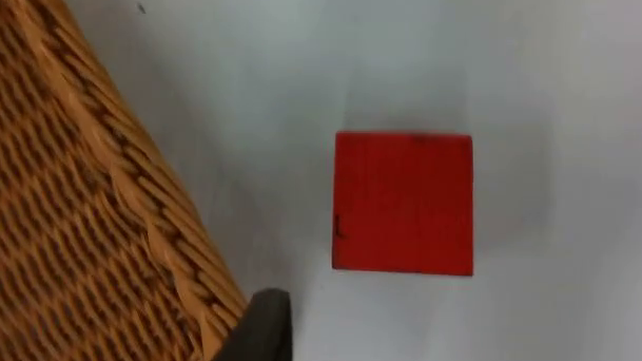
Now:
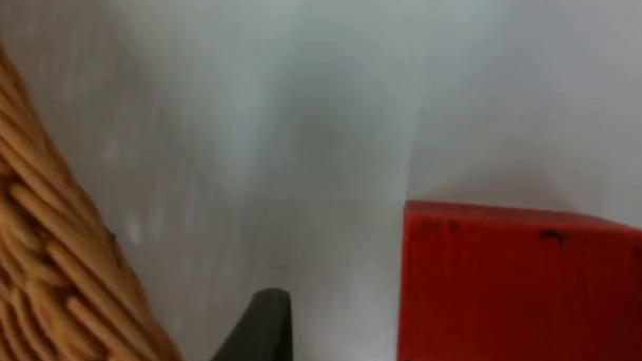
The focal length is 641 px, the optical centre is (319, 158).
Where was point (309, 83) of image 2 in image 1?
[276, 75]
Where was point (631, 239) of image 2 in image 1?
[462, 140]
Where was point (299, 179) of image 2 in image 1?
[271, 137]
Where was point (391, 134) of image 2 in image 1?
[331, 106]
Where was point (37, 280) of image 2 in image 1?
[122, 168]
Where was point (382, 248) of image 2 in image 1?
[326, 180]
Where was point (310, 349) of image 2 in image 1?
[280, 249]
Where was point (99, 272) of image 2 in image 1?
[158, 164]
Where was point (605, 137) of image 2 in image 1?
[464, 103]
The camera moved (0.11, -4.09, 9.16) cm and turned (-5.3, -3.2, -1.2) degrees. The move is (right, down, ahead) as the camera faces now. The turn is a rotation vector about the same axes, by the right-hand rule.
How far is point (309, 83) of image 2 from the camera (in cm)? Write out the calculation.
Match in image 1: (276, 75)
Lens distortion: small
With the camera's turn undone = (276, 75) rotated by (5.3, 3.2, 1.2) degrees = (314, 14)
Parallax in y = 14 - 83 = -69 px
Pixels from centre = 14 - 158 = -144 px
Depth = (focal length × move down - pixels from centre × move ahead) / parallax = (641 × (-4.09) - (-144) × 9.16) / (-69) = (-2621.69 - (-1319.04)) / (-69) = -1302.65 / (-69) = 18.9 cm
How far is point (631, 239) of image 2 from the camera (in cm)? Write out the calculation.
Match in image 1: (462, 140)
Lens distortion: small
With the camera's turn undone = (462, 140) rotated by (5.3, 3.2, 1.2) degrees = (502, 83)
Parallax in y = 83 - 239 = -156 px
Pixels from centre = 83 - 158 = -75 px
Depth = (focal length × move down - pixels from centre × move ahead) / parallax = (641 × (-4.09) - (-75) × 9.16) / (-156) = (-2621.69 - (-687)) / (-156) = -1934.69 / (-156) = 12.4 cm
